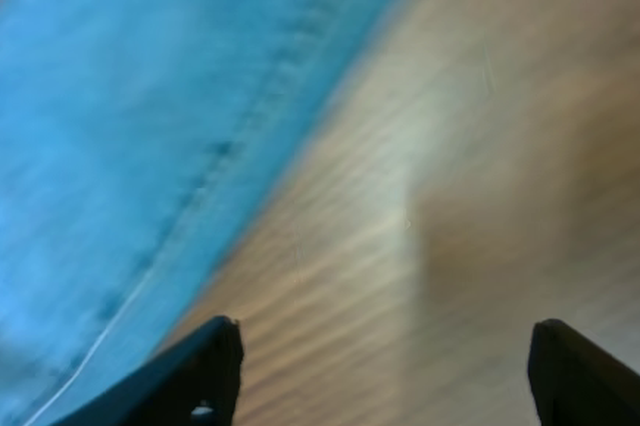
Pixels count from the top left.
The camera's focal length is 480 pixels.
Tell me the end-effector-frame translation to the denim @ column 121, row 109. [centimeters] No need to be exact.

12 centimetres left, 1 centimetre up and 13 centimetres forward

